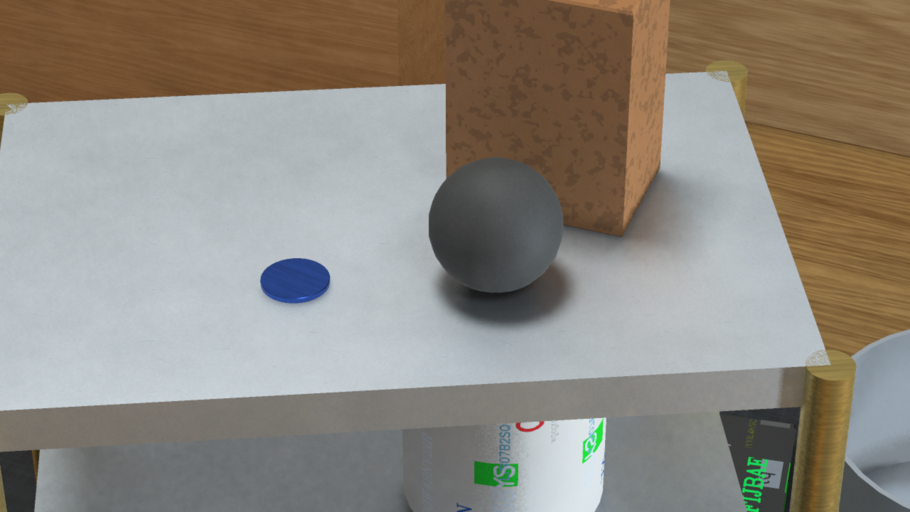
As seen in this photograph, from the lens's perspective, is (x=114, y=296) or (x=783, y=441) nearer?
(x=114, y=296)

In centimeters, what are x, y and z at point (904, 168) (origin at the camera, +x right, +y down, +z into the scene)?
(53.3, -10.3, 276.8)

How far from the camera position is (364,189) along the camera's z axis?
79.4 cm

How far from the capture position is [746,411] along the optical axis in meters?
1.360

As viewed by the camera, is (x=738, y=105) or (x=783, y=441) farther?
(x=783, y=441)

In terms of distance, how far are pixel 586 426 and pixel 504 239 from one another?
0.127 meters

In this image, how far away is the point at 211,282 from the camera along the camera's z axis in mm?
750

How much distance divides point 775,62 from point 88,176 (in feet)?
6.757

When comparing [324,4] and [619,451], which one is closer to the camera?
[619,451]

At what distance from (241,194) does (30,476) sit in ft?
1.858

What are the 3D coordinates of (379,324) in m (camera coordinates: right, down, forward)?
(-0.023, 0.021, 0.732)

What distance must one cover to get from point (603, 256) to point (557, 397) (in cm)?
6.7

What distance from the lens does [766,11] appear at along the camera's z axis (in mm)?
2753

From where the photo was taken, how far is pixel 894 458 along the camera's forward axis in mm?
1313

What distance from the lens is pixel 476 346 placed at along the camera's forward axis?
72.3 centimetres

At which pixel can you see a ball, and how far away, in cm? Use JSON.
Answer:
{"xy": [495, 225], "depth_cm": 71.7}

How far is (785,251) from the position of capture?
2.507 feet

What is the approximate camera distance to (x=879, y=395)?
127.9 centimetres
